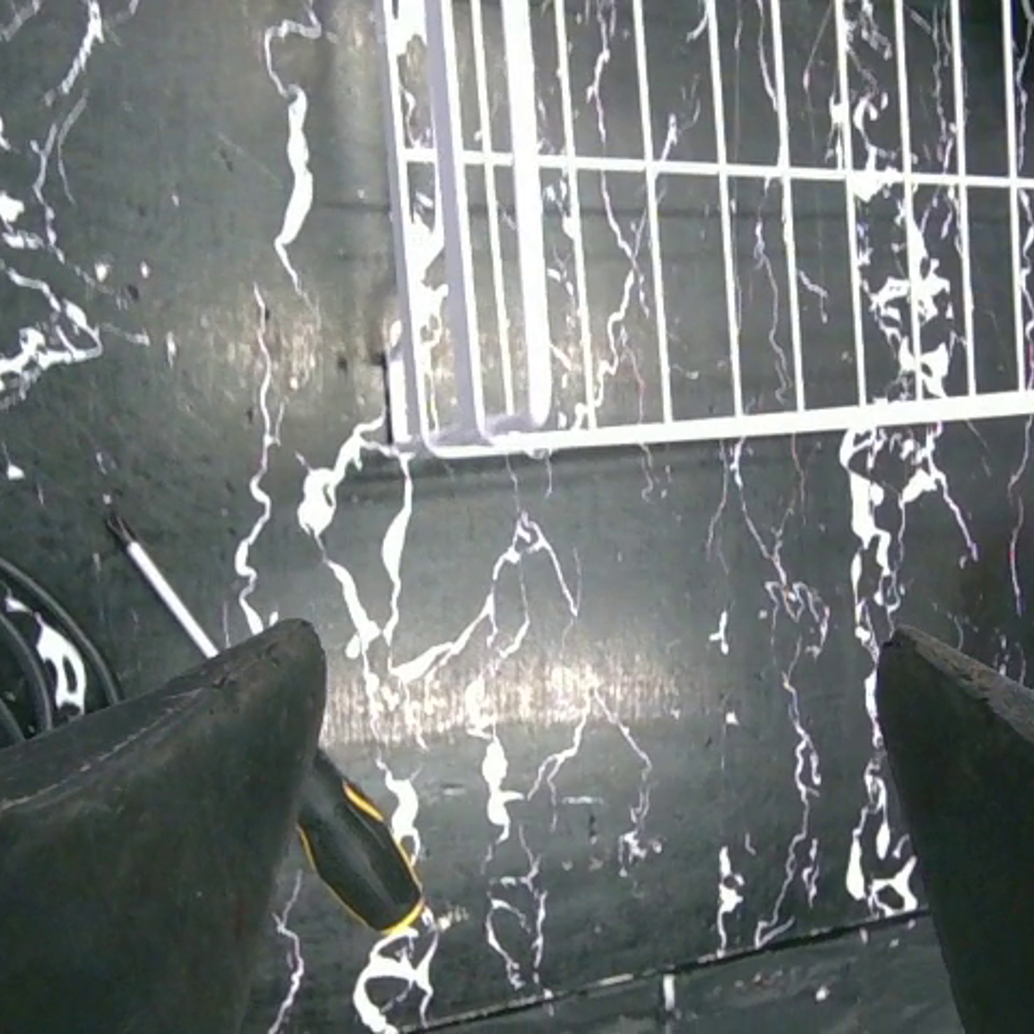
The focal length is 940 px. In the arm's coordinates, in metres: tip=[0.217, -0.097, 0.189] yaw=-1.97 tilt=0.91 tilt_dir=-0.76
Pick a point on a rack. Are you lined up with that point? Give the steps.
Rack: at (785, 216)
Going straight down, the gripper lands at: (379, 557)
Offset right in the picture ≈ 0.159 m
Offset up in the picture ≈ 0.131 m
Picture right, in the arm's axes = (cos(yaw), sin(yaw)) = (cos(-1.97), sin(-1.97)) = (-0.389, -0.921)
Picture up, in the arm's axes = (-sin(yaw), cos(yaw)) = (0.921, -0.389)
Move = offset right * picture right + offset up * picture up = 0.159 * (-0.389, -0.921) + 0.131 * (0.921, -0.389) = (0.059, -0.197) m
Goal = tip + move = (0.217, -0.097) + (0.059, -0.197) = (0.276, -0.294) m
Length of the move = sqrt(0.059^2 + (-0.197)^2) = 0.206 m
Lined up (within 0.02 m)? 0.206 >= 0.02, so no
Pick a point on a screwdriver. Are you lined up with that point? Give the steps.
Screwdriver: at (358, 860)
Going straight down, the gripper lands at: (379, 557)
Offset right in the picture ≈ -0.012 m
Offset up in the picture ≈ -0.093 m
Picture right, in the arm's axes = (cos(yaw), sin(yaw)) = (cos(-1.97), sin(-1.97)) = (-0.389, -0.921)
Picture up, in the arm's axes = (-sin(yaw), cos(yaw)) = (0.921, -0.389)
Move = offset right * picture right + offset up * picture up = -0.012 * (-0.389, -0.921) + (-0.093) * (0.921, -0.389) = (-0.081, 0.047) m
Goal = tip + move = (0.217, -0.097) + (-0.081, 0.047) = (0.136, -0.050) m
Length of the move = sqrt((-0.081)^2 + 0.047^2) = 0.094 m
Lined up (within 0.02 m)? 0.094 >= 0.02, so no
